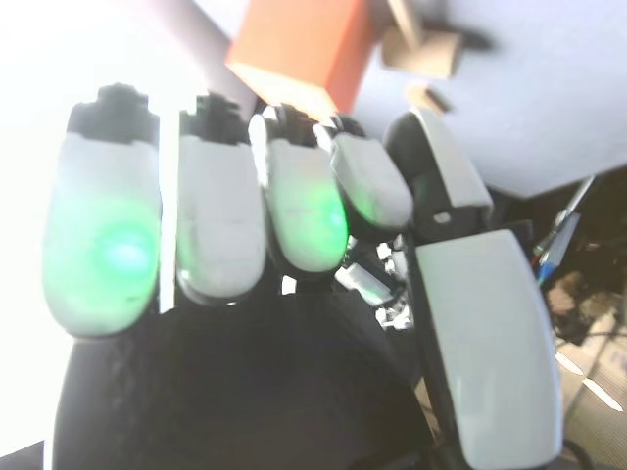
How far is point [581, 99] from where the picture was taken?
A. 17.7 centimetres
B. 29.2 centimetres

B

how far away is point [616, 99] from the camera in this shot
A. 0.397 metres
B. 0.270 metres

B

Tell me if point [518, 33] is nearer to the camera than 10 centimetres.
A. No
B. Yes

A

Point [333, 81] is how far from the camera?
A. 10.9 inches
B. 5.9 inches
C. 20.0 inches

A

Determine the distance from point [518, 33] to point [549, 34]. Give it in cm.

2.2 centimetres.

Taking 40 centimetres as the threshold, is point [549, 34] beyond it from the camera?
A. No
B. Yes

A

